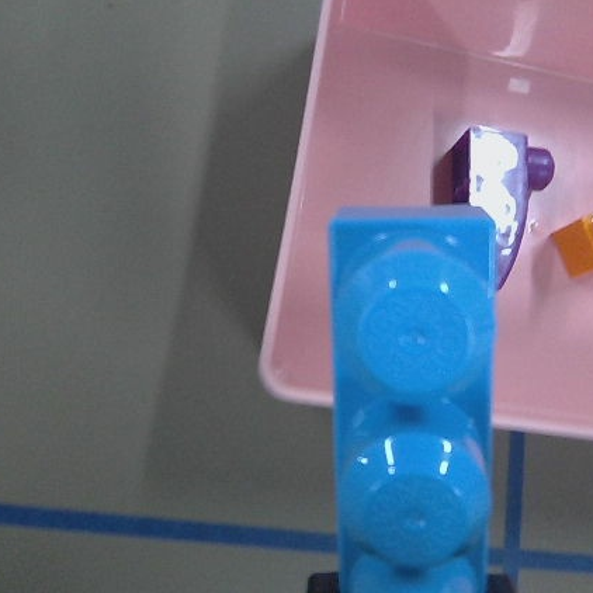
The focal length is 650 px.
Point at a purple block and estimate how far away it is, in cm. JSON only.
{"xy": [496, 170], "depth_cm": 38.9}
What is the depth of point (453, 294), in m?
0.11
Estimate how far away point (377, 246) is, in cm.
12.1
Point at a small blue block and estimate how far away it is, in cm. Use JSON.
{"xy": [412, 273], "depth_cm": 11.0}
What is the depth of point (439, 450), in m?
0.11
